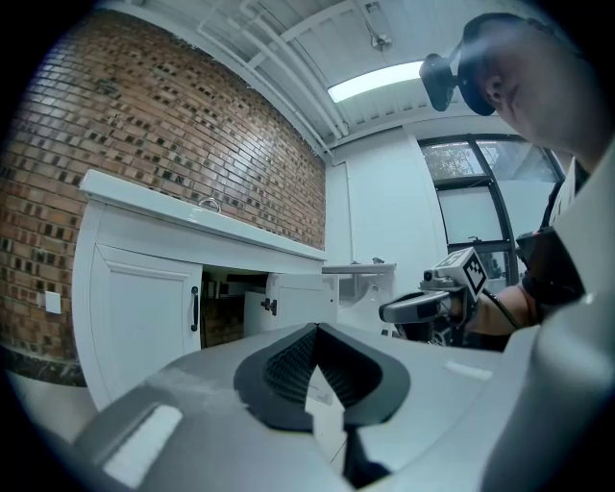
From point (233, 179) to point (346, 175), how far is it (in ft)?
4.890

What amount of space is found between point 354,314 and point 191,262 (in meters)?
1.072

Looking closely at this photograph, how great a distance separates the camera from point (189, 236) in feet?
1.092

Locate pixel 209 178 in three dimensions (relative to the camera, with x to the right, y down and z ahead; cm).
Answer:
(-64.0, -44.0, 76.0)

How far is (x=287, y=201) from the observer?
4.369ft

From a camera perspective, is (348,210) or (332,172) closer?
(348,210)

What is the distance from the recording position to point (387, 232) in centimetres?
142.1

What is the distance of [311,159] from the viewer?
1781 millimetres

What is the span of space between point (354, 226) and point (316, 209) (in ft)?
1.620

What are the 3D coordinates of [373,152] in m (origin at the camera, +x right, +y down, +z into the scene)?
(0.863, -1.303, 1.681)

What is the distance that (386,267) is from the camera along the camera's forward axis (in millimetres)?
925

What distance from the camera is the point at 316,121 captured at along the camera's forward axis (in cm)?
175.2

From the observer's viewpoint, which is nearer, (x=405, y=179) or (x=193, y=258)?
(x=193, y=258)

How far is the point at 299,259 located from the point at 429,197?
1.525 meters

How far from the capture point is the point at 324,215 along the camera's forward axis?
1863 mm

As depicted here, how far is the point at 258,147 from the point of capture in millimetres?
1087

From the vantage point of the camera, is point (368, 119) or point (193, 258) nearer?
point (193, 258)

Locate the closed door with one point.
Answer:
(144,327)
